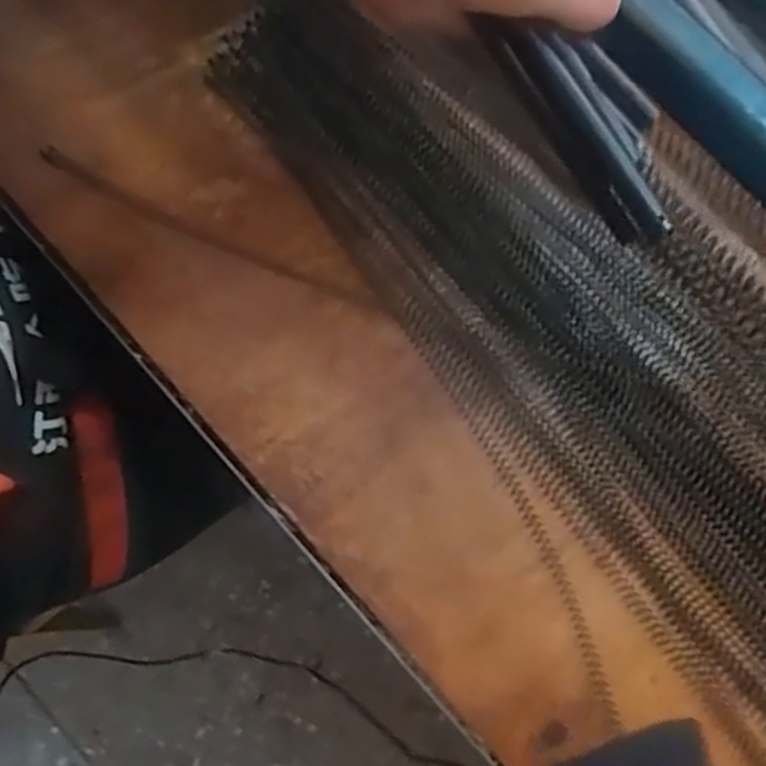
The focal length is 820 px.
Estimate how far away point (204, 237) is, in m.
0.459
